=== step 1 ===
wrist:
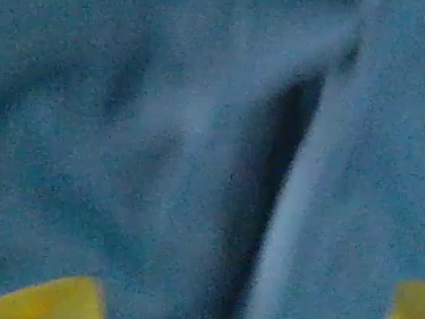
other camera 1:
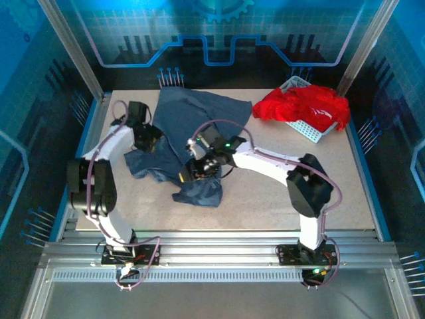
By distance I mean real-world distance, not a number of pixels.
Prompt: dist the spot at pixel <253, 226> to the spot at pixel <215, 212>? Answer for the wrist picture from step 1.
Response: 1.6 centimetres

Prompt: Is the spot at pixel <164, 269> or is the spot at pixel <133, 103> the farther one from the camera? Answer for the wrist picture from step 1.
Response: the spot at pixel <164, 269>

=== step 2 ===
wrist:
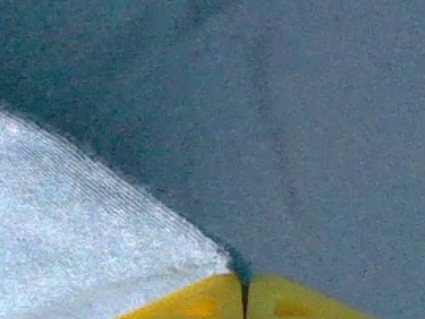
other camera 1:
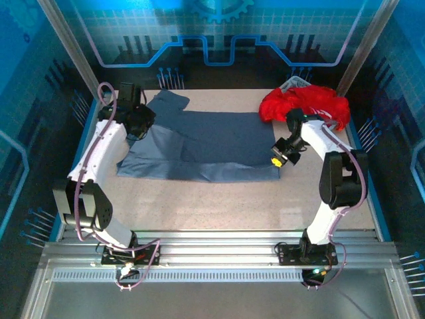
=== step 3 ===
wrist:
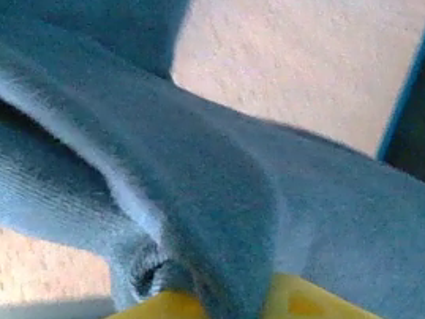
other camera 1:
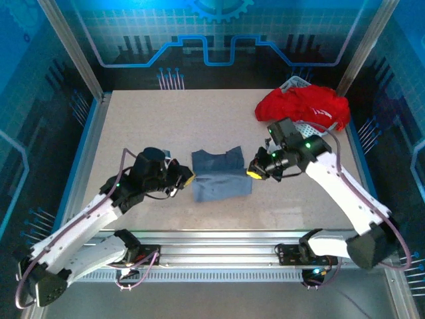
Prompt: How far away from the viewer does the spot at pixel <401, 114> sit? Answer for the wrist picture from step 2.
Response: 37.7 centimetres

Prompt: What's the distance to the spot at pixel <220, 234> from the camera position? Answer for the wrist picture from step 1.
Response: 20.1 centimetres

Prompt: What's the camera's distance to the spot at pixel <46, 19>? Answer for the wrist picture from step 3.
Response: 27.1 centimetres

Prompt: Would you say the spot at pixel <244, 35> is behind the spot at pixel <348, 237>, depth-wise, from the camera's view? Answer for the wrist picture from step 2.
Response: no

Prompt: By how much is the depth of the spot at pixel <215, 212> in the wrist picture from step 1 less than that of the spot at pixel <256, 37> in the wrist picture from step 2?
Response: 12.4 centimetres

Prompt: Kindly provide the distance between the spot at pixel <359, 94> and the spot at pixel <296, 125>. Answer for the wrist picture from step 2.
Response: 4.7 centimetres

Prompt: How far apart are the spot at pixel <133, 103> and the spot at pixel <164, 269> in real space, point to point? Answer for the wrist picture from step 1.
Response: 5.6 centimetres

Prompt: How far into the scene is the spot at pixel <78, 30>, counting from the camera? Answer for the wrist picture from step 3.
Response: 28.4 centimetres

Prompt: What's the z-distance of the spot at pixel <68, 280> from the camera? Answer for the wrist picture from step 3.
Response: 38.4 centimetres

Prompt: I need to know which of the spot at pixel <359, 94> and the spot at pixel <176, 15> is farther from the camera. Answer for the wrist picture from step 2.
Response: the spot at pixel <359, 94>

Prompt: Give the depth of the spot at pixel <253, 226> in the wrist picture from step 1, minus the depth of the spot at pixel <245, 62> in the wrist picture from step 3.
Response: -23.9 centimetres

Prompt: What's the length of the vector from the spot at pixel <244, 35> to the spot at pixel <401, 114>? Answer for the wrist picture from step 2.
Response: 12.3 centimetres

